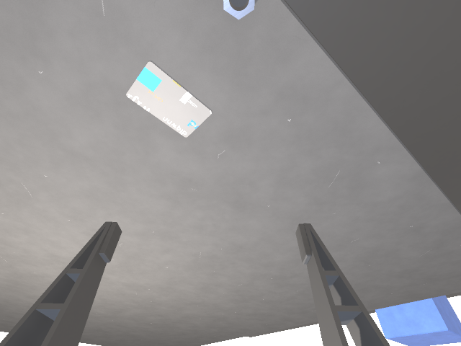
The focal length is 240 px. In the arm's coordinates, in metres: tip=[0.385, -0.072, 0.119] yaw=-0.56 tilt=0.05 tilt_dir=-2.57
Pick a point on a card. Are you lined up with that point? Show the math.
Card: pixel (168, 100)
Going straight down, the gripper lands at: (224, 70)
Error right in the image ≈ -0.066 m
Error up in the image ≈ -0.036 m
Image right, in the arm's axes = (cos(yaw), sin(yaw)) = (cos(-0.56), sin(-0.56)) = (0.847, -0.531)
Image up, in the arm's axes = (-sin(yaw), cos(yaw)) = (0.531, 0.847)
Move = error right × image right + error up × image up = -0.066 × (0.847, -0.531) + (-0.036) × (0.531, 0.847) = (-0.075, 0.005) m
Target = tip + move = (0.385, -0.072) + (-0.075, 0.005) = (0.310, -0.067) m
Distance to move = √((-0.075)² + 0.005²) = 0.075 m
Lined up (within 0.02 m)? 0.075 ≥ 0.02, so no
